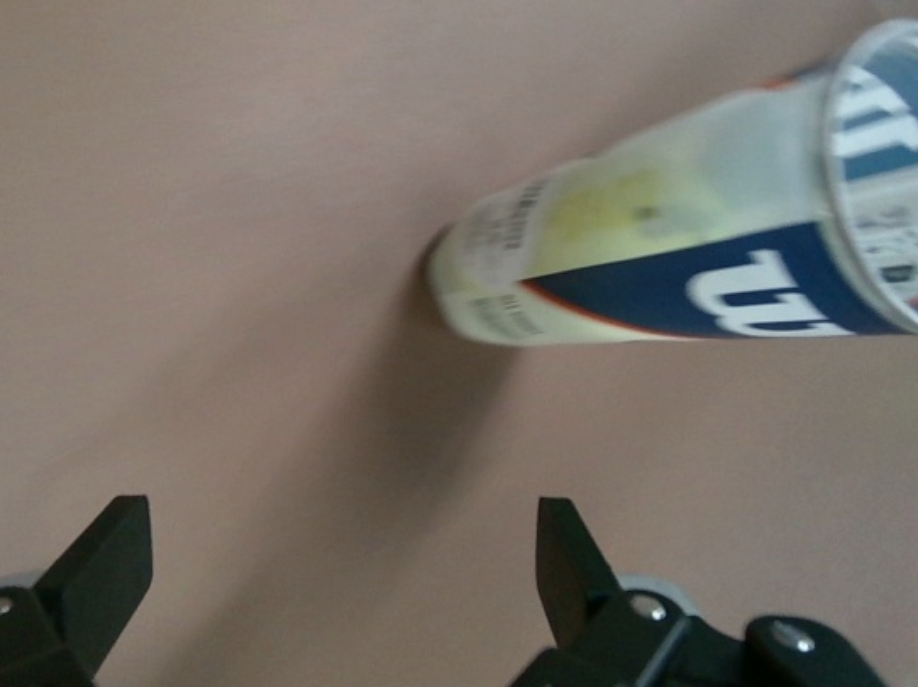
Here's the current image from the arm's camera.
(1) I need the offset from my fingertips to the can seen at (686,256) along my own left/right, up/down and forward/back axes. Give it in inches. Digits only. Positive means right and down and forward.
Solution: (3.9, -2.7, 1.5)
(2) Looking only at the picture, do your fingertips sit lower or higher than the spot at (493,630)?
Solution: higher
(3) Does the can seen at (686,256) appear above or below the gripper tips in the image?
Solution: above
